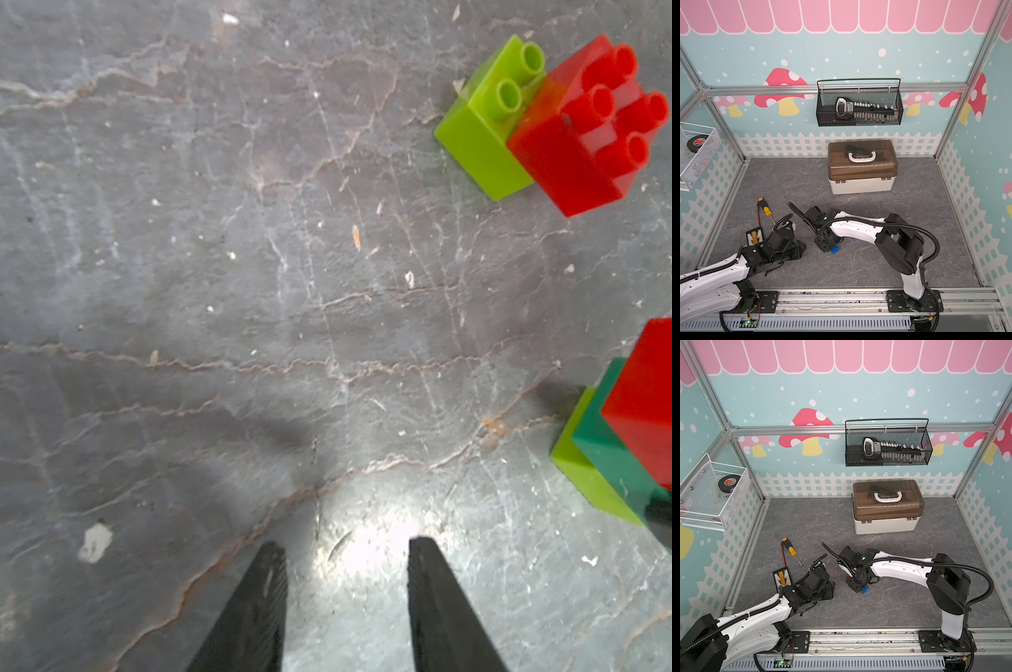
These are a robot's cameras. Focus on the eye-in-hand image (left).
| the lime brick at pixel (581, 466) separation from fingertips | 9.0 cm |
